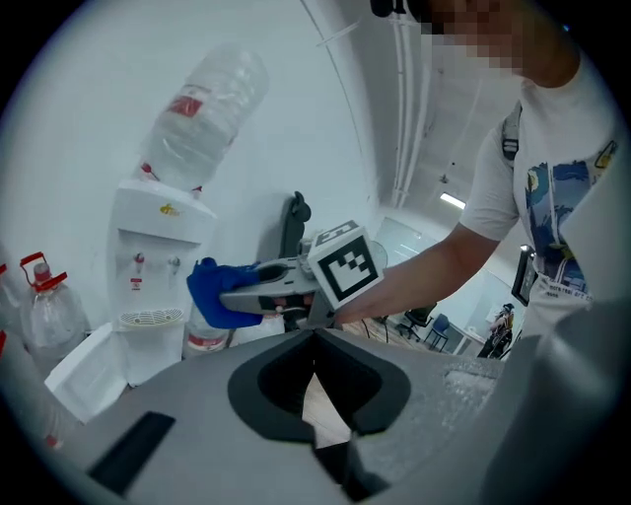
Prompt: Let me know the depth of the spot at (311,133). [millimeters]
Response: 968

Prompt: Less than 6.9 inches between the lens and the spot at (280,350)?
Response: yes

